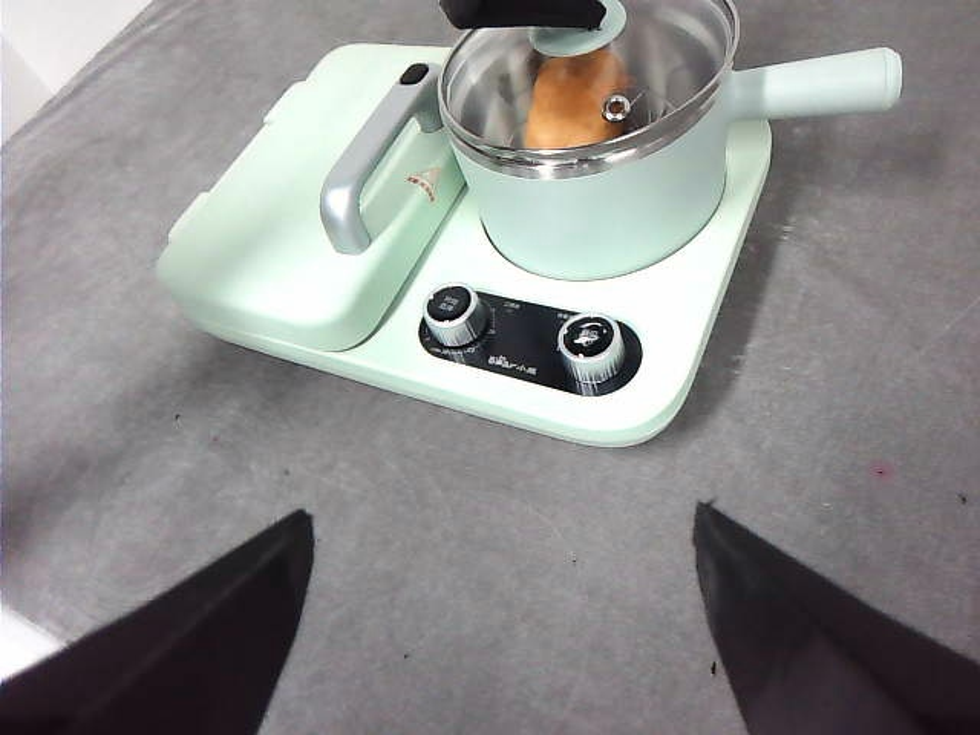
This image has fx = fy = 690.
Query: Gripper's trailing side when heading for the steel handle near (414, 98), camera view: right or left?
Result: right
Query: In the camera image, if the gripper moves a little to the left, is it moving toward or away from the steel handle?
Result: toward
